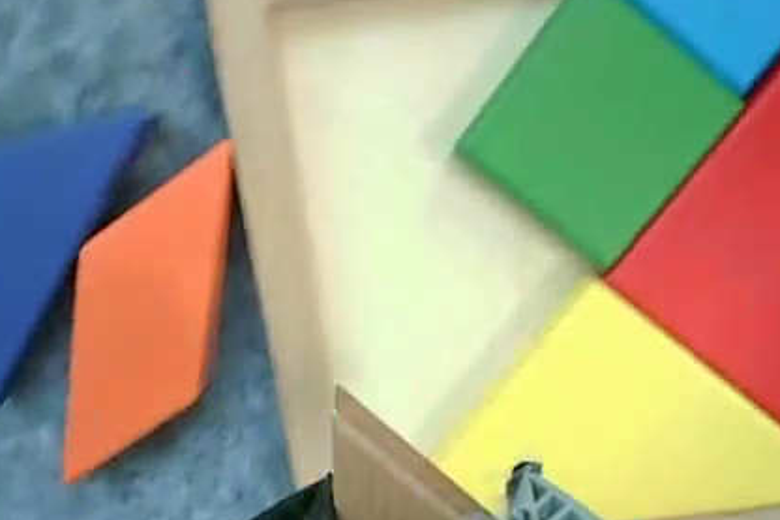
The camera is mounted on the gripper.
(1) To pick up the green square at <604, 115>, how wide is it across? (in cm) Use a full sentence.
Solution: A grasp on the green square at <604, 115> requires a jaw opening of about 3.4 centimetres.
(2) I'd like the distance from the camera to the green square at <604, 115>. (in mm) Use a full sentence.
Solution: In this image, the depth of the green square at <604, 115> is roughly 142 millimetres.
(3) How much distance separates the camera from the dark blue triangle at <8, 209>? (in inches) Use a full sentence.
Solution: The dark blue triangle at <8, 209> sits 6.0 inches from the camera.
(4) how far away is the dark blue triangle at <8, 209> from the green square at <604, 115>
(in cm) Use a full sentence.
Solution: Measured point to point, the green square at <604, 115> and the dark blue triangle at <8, 209> are 10.5 centimetres apart.
